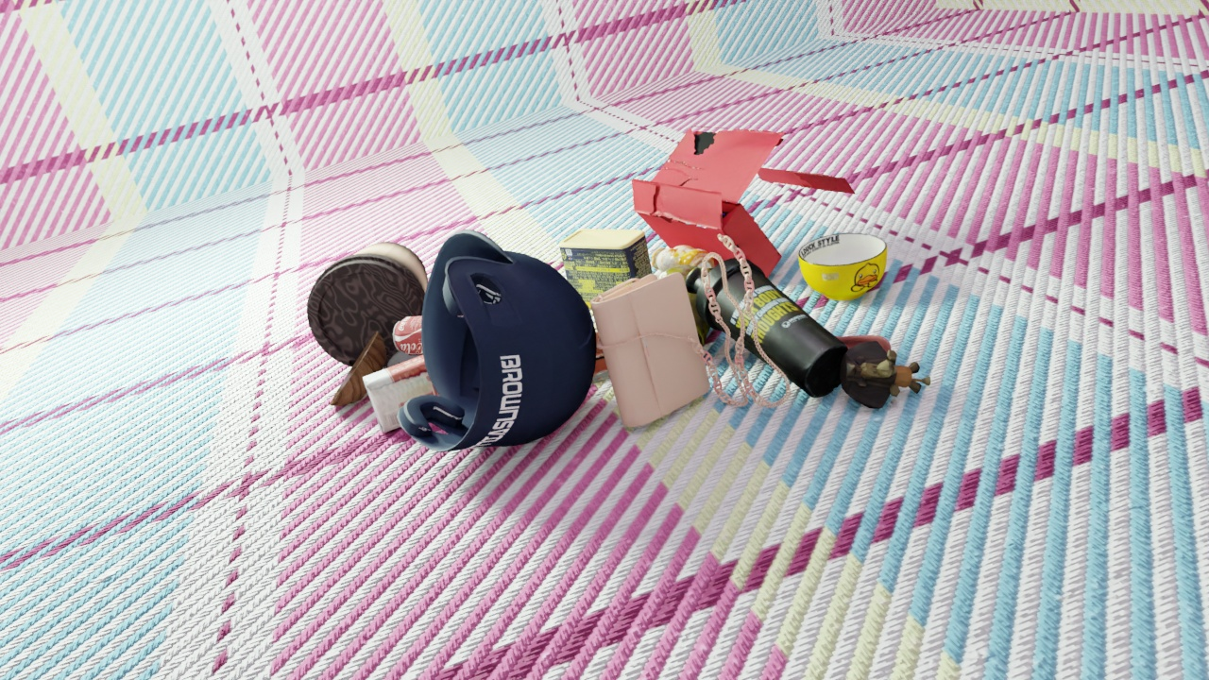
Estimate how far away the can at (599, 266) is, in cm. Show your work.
Edges: (563, 266), (651, 266)
True size across the view ≈ 13.4 cm
Size in pixels = 651 - 563 = 88 px
Focal length ≈ 870 px
Depth = focal length × true size / size in pixels = 870 × 13.4 / 88 = 132.5 cm
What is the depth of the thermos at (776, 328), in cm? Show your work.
Edges: (693, 270), (832, 392)
True size across the view ≈ 22.0 cm
Size in pixels = √((832 - 693)² + (392 - 270)²) = 185 px
Depth = focal length × true size / size in pixels = 870 × 22.0 / 185 = 103.5 cm
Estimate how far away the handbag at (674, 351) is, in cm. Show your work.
Edges: (719, 234), (781, 405)
True size across the view ≈ 19.9 cm
Size in pixels = √((781 - 719)² + (405 - 234)²) = 182 px
Depth = focal length × true size / size in pixels = 870 × 19.9 / 182 = 95.1 cm
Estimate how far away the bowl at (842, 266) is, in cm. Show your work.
Edges: (798, 264), (886, 264)
True size across the view ≈ 12.1 cm
Size in pixels = 886 - 798 = 88 px
Depth = focal length × true size / size in pixels = 870 × 12.1 / 88 = 119.6 cm
